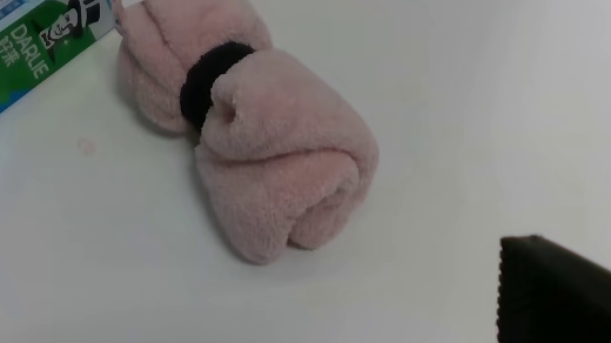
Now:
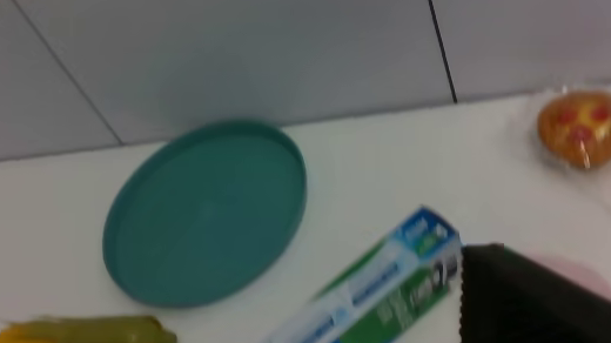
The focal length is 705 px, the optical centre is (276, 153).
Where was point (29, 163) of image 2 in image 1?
out of view
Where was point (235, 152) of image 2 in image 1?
out of view
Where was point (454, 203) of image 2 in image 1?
out of view
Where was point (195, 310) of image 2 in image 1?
out of view
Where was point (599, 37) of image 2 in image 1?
out of view
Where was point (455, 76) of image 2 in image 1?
out of view
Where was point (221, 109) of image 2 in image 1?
out of view
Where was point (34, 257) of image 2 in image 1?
out of view
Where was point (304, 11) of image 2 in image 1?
out of view
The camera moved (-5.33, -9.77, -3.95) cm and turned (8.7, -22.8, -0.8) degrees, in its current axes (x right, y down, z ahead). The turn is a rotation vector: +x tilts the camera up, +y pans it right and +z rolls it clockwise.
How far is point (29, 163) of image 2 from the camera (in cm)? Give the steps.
Same point in image 1: out of view, so can't triangulate
Depth ≈ 85.6 cm
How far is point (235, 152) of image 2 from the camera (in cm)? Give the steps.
Same point in image 1: out of view, so can't triangulate
Depth ≈ 69.4 cm
